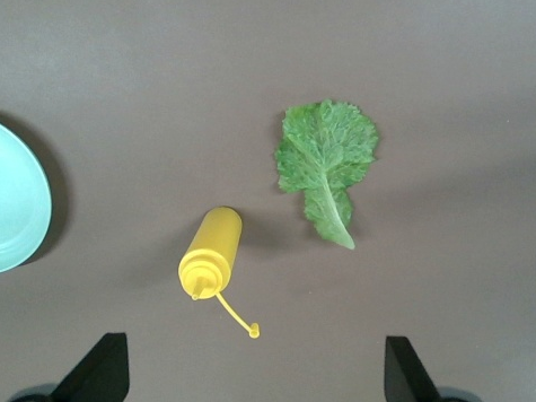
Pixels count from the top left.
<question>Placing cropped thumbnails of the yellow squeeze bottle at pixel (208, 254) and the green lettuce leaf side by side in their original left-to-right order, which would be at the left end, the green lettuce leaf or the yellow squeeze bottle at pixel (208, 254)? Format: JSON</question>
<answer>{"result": "the yellow squeeze bottle"}</answer>
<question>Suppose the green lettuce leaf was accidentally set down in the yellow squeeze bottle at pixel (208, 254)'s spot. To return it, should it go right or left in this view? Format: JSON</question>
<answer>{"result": "right"}</answer>
